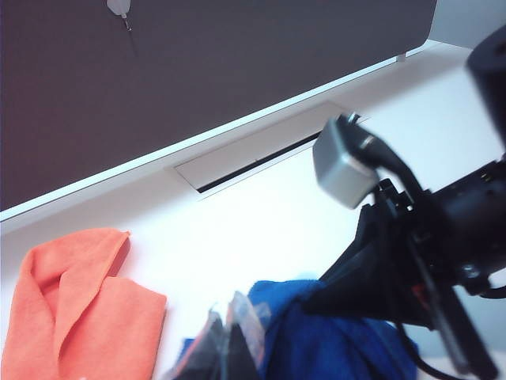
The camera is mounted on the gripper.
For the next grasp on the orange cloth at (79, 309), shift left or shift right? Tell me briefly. Relative to my fingers, the orange cloth at (79, 309) is on my left.
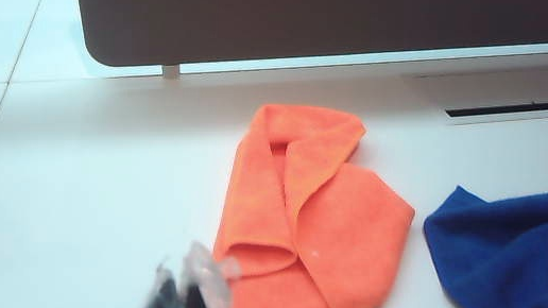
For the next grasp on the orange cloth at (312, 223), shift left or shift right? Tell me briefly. Relative to my fingers, the orange cloth at (312, 223) is on my right.
